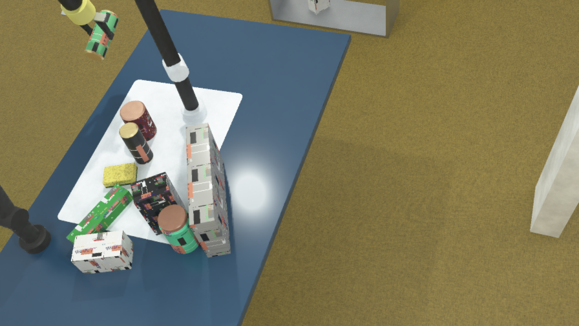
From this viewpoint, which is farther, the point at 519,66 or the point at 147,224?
the point at 519,66

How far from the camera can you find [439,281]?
81.62 inches

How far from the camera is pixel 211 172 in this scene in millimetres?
1351

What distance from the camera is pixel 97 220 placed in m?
1.468

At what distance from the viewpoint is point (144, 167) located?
159.8 centimetres

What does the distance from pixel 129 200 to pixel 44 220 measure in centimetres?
24.5

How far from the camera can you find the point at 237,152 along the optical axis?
1.586 m

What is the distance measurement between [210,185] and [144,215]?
195mm

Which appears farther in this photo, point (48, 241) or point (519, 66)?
point (519, 66)

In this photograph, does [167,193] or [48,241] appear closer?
[167,193]

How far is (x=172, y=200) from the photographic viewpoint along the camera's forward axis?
136.6 cm

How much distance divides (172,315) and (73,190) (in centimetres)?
50.2

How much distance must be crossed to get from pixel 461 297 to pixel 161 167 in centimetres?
117.4

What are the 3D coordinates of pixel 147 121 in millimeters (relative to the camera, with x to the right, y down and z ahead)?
(-406, -119, 1600)

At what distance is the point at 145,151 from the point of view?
1.568 m

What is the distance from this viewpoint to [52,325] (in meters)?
1.362

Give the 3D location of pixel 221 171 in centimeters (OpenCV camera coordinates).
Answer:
(-18.3, 2.3, 150.4)
